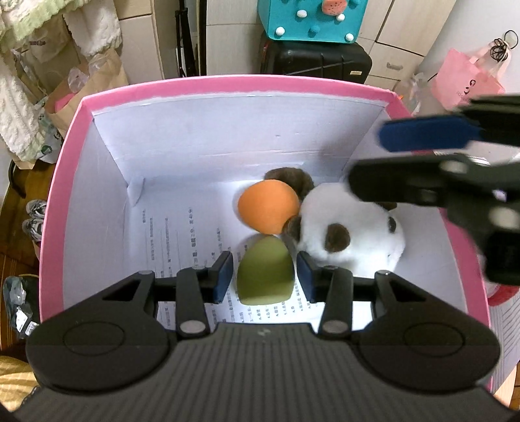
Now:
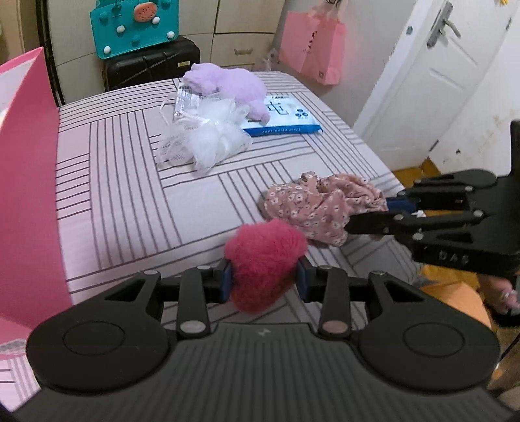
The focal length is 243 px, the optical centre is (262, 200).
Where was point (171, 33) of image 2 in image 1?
[350, 36]
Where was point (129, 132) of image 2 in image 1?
hidden
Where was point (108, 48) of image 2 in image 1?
[282, 29]
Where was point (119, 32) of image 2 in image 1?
[299, 17]
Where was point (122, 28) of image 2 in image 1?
[304, 13]
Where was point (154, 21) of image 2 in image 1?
[339, 18]
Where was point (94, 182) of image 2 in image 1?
hidden
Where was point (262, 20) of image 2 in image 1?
[418, 42]
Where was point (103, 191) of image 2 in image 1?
hidden
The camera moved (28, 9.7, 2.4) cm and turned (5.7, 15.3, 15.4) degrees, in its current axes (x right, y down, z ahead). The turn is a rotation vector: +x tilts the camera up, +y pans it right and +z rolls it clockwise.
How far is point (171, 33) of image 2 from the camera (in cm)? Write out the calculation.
In image 1: (350, 36)
Lens distortion: too large to triangulate
Depth by eye ≈ 64.9 cm
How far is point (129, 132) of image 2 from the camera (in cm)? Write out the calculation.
In image 1: hidden, so can't triangulate
Depth by eye ≈ 24.0 cm
